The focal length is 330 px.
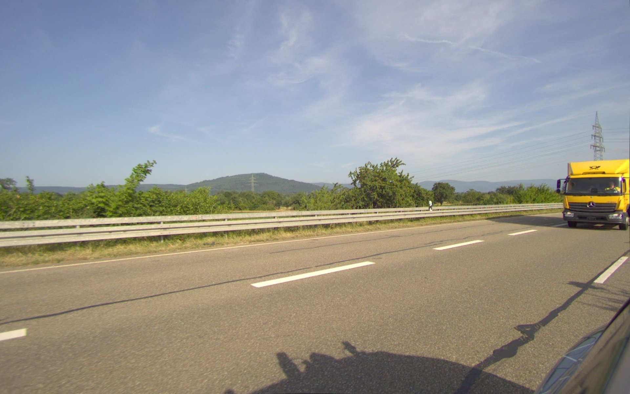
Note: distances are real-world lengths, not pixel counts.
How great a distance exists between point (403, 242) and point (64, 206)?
1190 centimetres

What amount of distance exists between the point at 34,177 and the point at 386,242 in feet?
41.8

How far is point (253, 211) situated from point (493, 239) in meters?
8.20

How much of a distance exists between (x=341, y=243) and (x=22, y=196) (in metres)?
10.6

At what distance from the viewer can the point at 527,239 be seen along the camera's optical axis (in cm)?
1131

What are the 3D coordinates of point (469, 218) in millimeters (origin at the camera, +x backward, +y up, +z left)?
(-20464, -1520, -9937)

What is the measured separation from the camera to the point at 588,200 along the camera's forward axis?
51.2ft

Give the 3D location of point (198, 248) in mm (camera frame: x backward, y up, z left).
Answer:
(-9053, -1469, 3123)

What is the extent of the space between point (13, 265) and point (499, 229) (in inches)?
646

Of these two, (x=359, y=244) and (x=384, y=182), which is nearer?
(x=359, y=244)

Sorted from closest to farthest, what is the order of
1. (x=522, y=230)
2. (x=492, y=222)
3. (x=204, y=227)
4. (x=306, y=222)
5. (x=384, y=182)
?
1. (x=204, y=227)
2. (x=306, y=222)
3. (x=522, y=230)
4. (x=492, y=222)
5. (x=384, y=182)

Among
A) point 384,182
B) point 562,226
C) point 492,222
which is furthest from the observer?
point 384,182

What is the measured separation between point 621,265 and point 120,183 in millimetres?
14366

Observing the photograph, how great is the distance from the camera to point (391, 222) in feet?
54.1

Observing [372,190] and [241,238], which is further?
[372,190]

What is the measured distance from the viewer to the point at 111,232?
831 centimetres

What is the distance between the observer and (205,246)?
30.5ft

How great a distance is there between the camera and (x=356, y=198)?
1424 inches

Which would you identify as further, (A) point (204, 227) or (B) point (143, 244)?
(A) point (204, 227)

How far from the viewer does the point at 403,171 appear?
35.5 meters

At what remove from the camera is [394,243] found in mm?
10140

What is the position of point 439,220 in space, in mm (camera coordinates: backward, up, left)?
(-18122, -1460, -7140)

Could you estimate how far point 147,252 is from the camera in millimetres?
8221
